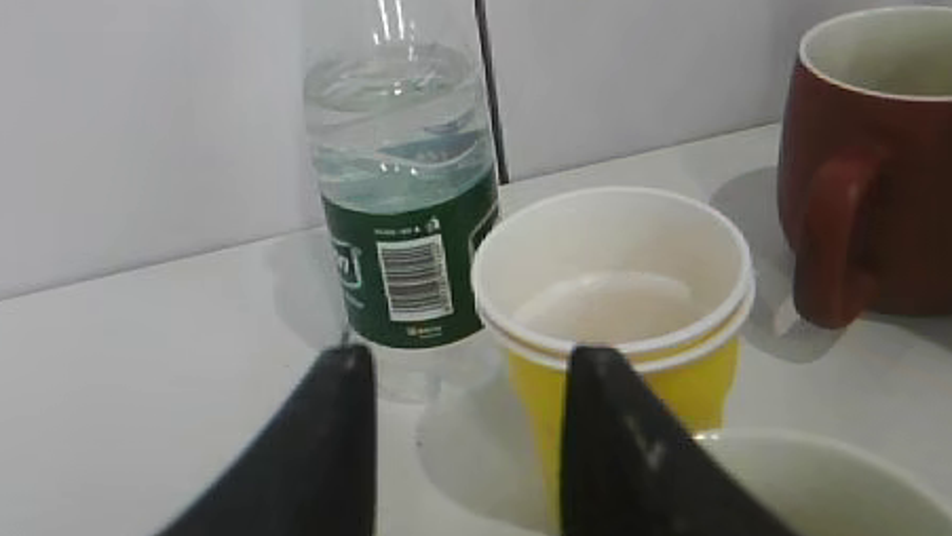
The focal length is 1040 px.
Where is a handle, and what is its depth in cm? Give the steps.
Pixel: (832, 290)
Endpoints: (831, 328), (845, 151)
Span in pixels = √((845 − 831)² + (328 − 151)²) = 178 px
True span ≈ 5.6 cm
Depth = focal length × true span / span in pixels = 1040 × 5.6 / 178 = 32.7 cm
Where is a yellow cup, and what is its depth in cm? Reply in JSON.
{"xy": [636, 269], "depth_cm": 30.4}
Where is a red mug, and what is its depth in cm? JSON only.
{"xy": [917, 152], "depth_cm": 32.5}
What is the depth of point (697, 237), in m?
0.29
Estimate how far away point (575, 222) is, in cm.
30.2
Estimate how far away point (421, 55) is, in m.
0.32
